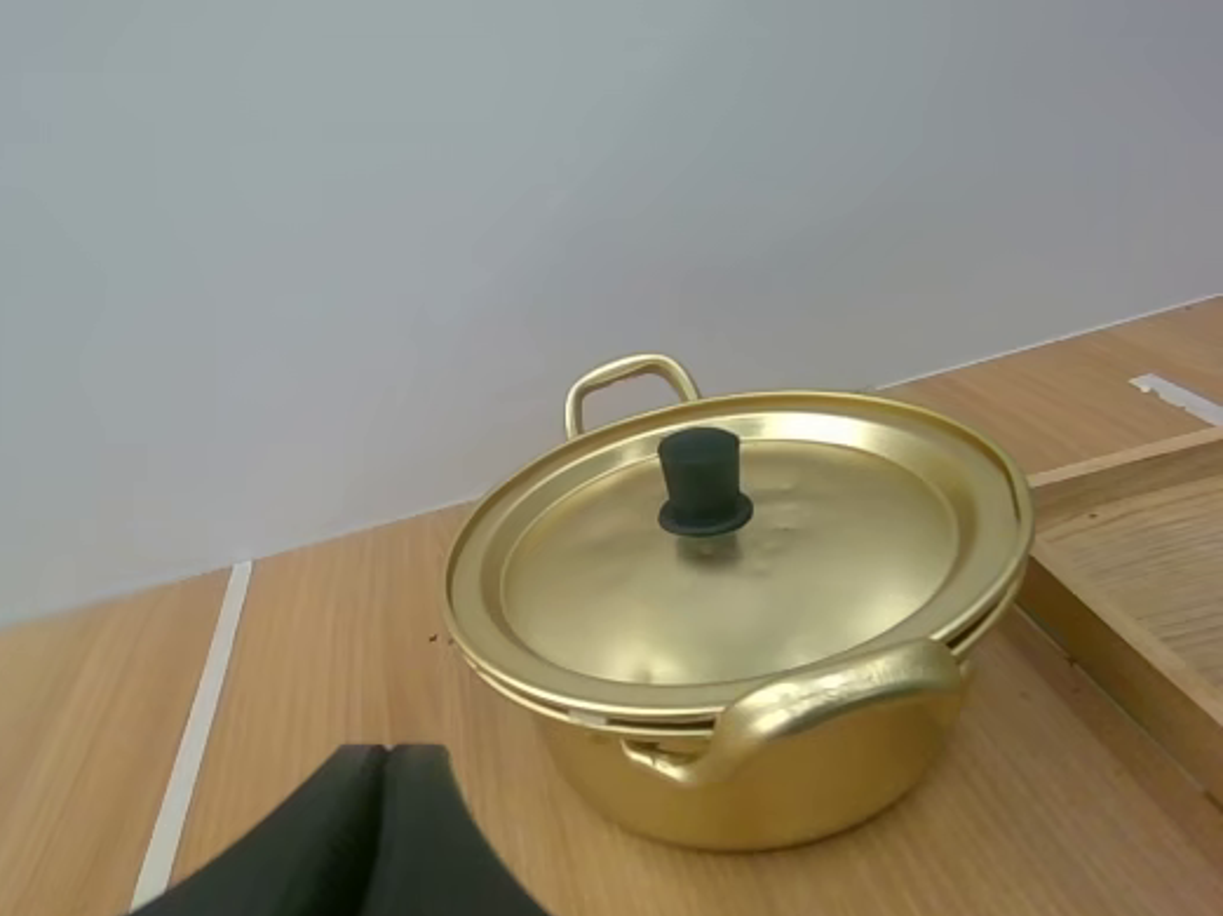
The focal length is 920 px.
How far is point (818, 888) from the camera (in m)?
0.25
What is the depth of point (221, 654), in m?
0.43
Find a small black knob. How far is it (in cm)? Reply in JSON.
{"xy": [705, 485], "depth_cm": 25.8}
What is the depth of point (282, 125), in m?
0.39
